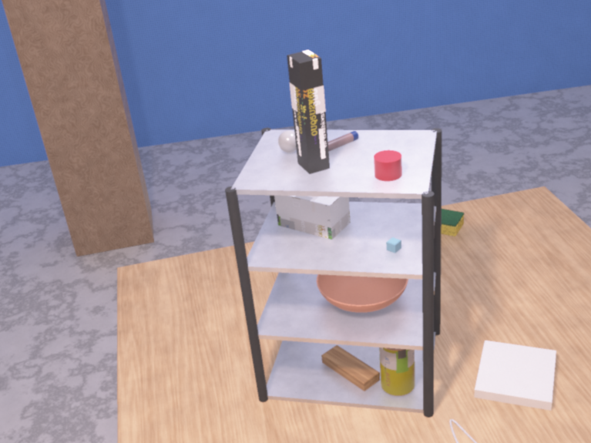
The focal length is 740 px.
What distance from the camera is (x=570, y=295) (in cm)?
165.5

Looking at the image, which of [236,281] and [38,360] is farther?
[38,360]

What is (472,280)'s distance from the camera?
5.694ft

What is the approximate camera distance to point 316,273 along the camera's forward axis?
1279 mm

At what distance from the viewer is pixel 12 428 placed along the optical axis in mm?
2359

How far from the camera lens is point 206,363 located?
61.98 inches

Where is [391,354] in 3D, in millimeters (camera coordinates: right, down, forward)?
(177, 246, 1371)

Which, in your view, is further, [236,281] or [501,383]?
[236,281]

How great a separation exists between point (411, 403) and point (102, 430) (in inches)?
49.76

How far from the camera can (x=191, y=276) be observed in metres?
1.859

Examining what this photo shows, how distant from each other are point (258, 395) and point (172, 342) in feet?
0.933

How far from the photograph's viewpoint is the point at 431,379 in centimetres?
133.7

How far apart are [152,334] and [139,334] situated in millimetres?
33

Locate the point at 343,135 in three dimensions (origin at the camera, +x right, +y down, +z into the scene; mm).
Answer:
(88, -159, 1370)

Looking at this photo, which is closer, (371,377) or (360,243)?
(360,243)

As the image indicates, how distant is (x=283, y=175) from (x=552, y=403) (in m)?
0.664

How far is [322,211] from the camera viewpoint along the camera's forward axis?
52.42 inches
